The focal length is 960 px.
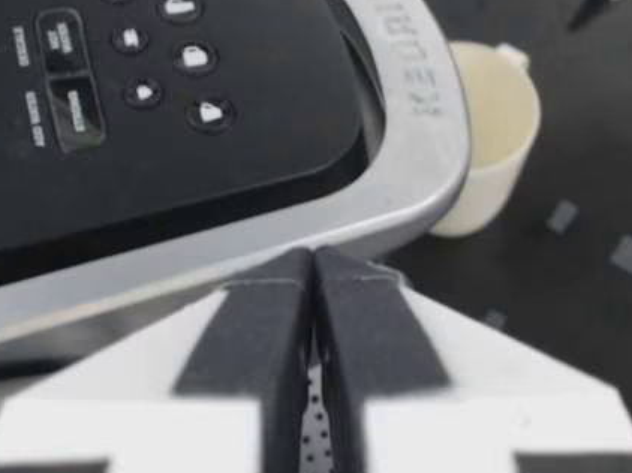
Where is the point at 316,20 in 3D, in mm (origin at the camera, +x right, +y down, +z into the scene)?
(0, -53, 232)

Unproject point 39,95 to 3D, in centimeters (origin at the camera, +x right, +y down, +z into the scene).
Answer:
(-6.1, -3.1, 21.0)

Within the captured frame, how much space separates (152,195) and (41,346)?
0.128 feet

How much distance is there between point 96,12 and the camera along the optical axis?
0.732 ft

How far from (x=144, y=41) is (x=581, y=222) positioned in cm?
35.7

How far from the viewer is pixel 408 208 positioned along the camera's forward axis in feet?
0.701

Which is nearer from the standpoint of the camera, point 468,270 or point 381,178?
point 381,178

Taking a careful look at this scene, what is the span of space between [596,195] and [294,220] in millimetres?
360

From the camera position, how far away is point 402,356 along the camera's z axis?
0.259 ft

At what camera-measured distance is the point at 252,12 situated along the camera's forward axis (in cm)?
22.9

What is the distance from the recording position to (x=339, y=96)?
0.727 feet

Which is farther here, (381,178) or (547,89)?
(547,89)

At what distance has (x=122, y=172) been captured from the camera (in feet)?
0.667

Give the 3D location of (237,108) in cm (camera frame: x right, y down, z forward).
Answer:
(-1.8, -2.9, 21.5)

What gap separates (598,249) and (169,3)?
350mm

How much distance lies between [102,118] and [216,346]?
0.137 metres

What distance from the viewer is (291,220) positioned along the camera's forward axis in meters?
0.207

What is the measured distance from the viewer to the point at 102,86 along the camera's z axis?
0.213 m

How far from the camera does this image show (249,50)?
22.4cm

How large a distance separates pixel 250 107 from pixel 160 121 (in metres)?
0.020

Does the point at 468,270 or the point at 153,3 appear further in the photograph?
the point at 468,270
